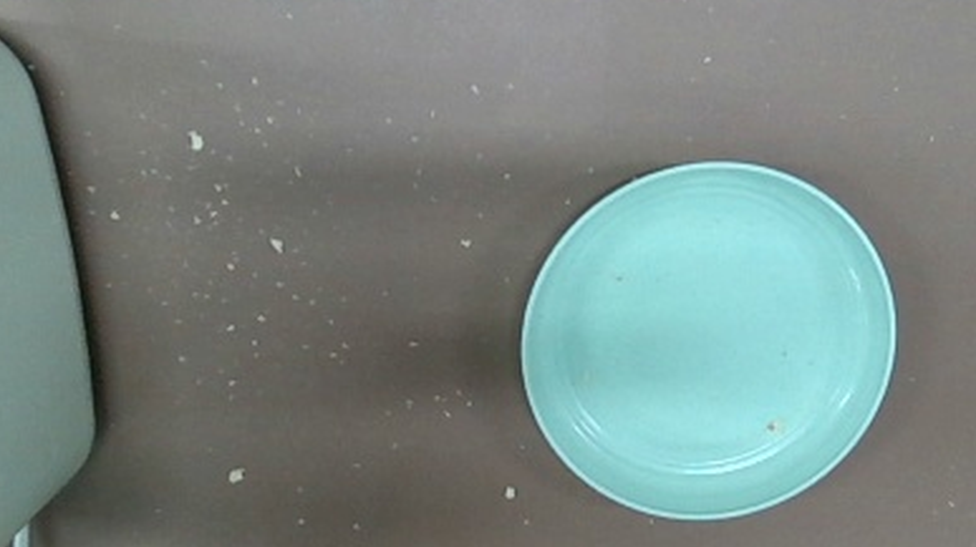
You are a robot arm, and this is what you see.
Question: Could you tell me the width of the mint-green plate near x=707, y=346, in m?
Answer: Approximately 0.198 meters

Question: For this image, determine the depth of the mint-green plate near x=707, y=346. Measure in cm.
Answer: Approximately 53.3 centimeters

